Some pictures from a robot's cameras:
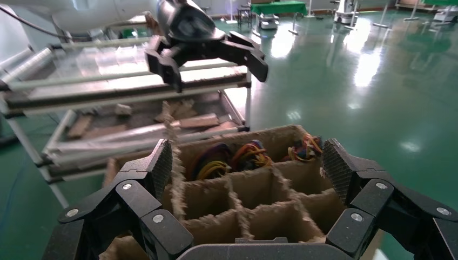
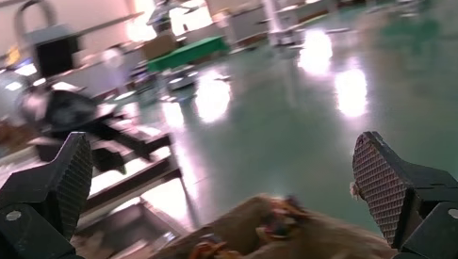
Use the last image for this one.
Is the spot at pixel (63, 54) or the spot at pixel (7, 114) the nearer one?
spot at pixel (63, 54)
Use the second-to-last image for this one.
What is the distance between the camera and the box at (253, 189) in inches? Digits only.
17.8
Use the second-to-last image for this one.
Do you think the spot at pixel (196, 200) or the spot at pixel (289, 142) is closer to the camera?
spot at pixel (196, 200)
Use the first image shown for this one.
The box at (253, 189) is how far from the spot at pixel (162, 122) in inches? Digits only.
49.7
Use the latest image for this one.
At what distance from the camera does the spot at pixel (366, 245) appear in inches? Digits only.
18.3
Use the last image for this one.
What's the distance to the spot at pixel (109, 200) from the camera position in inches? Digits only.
48.0
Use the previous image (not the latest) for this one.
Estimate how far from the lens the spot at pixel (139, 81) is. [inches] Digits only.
44.6
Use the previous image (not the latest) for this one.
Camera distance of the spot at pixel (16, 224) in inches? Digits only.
60.8
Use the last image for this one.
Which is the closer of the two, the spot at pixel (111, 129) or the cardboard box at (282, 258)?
spot at pixel (111, 129)
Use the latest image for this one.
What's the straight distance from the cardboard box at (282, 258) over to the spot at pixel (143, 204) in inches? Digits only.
61.0
